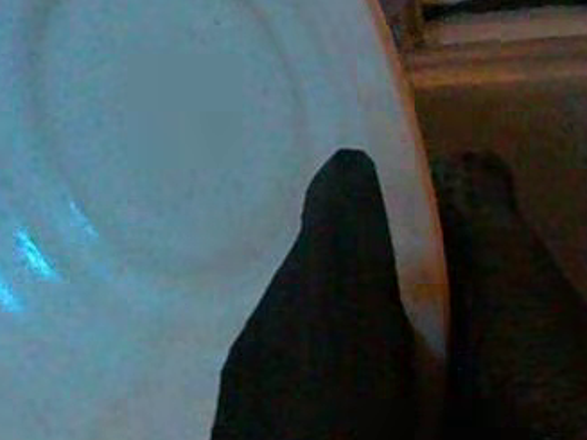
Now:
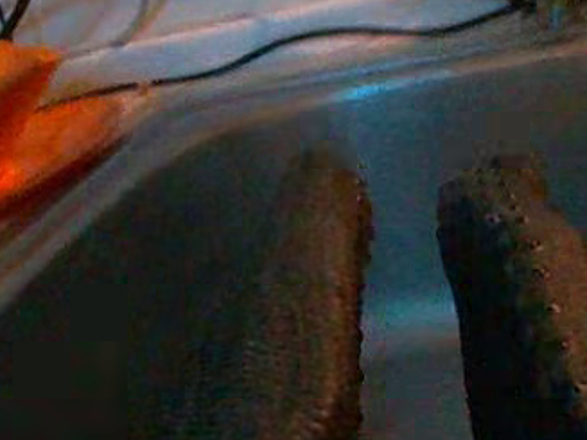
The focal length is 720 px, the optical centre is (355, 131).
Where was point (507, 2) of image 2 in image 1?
hidden
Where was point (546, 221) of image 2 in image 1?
on the gripper
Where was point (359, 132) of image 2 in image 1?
hidden
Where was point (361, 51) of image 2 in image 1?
hidden
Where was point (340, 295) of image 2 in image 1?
on the gripper
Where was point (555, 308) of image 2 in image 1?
on the gripper
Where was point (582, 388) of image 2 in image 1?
on the gripper
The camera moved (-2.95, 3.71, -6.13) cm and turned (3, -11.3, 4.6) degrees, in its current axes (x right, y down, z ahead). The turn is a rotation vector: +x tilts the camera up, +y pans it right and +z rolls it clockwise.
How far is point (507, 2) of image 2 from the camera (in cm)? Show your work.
Match in image 1: hidden, so can't triangulate
Estimated depth ≈ 49.0 cm
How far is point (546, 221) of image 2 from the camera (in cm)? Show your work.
Match in image 1: it moves with the camera, so can't triangulate
Estimated depth ≈ 8.0 cm
